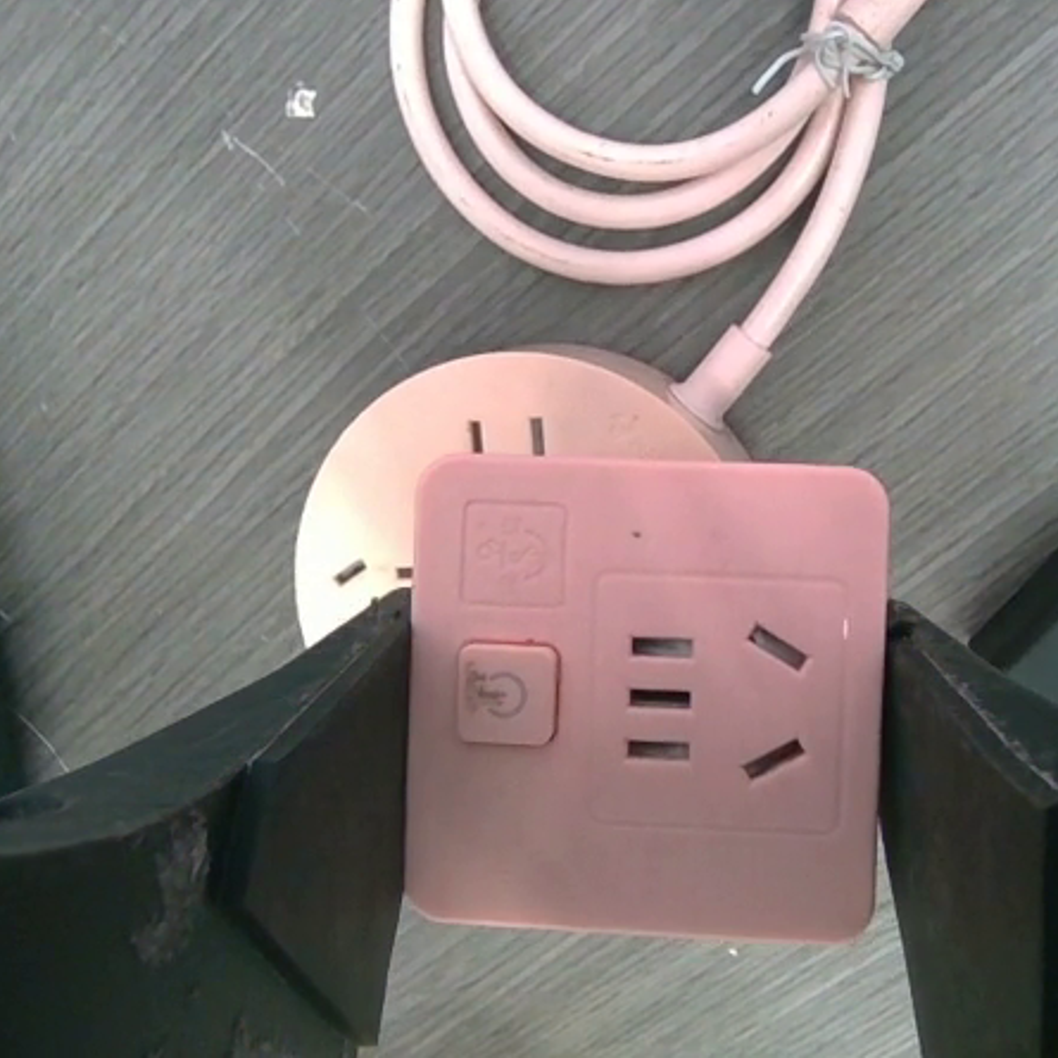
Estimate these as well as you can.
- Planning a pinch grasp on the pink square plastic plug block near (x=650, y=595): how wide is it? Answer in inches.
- It measures about 2.2 in.
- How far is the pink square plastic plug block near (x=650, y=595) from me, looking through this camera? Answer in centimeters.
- I'd estimate 12.4 cm.
